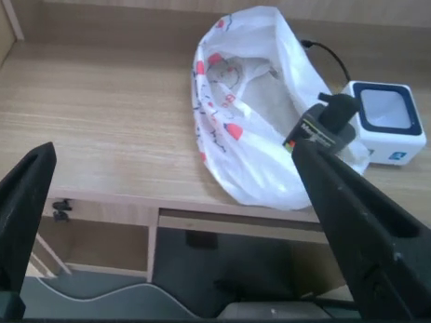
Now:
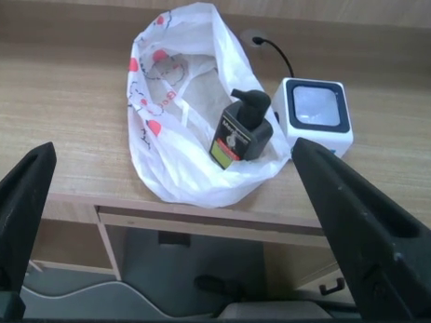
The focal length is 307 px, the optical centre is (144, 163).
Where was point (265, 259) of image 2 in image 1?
[294, 260]
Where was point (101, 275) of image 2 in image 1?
[132, 277]
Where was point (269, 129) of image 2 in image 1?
[352, 132]
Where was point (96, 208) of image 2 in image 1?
[159, 210]
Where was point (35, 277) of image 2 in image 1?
[65, 280]
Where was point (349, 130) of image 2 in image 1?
[422, 133]
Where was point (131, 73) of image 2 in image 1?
[200, 76]
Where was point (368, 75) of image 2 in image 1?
[420, 78]
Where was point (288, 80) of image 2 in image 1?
[354, 83]
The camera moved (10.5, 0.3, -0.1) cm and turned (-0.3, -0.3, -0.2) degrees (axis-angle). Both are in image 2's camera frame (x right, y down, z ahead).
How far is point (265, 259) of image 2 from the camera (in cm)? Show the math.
In image 1: (294, 260)
Lens distortion: small
Without the rotation = (294, 260) rotated by (0.3, 0.3, 0.2) degrees = (295, 259)
Parallax in x = 295 − 265 = 30 px
Pixels from centre = 295 − 144 = 151 px
Depth = (focal length × move right − pixels from centre × move ahead) ÷ parallax = (307 × 10.5 − 151 × (-0.1)) ÷ 30 = (3223.5 − (-15.1)) ÷ 30 = 3238.6 ÷ 30 = 108.0 cm
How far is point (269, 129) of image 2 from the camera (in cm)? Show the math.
In image 1: (352, 132)
Lens distortion: small
Without the rotation = (352, 132) rotated by (0.3, 0.3, 0.2) degrees = (355, 131)
Parallax in x = 355 − 269 = 86 px
Pixels from centre = 355 − 144 = 211 px
Depth = (focal length × move right − pixels from centre × move ahead) ÷ parallax = (307 × 10.5 − 211 × (-0.1)) ÷ 86 = (3223.5 − (-21.1)) ÷ 86 = 3244.6 ÷ 86 = 37.7 cm
